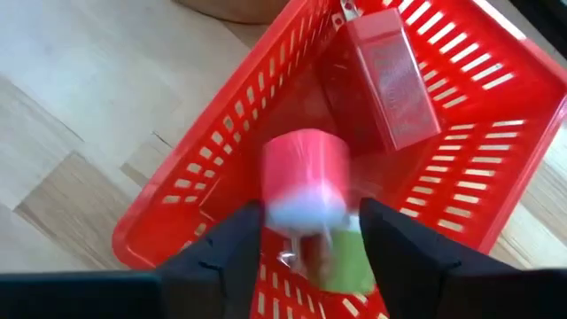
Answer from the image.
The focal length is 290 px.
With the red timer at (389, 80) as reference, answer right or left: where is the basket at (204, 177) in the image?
left

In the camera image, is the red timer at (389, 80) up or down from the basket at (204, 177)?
up

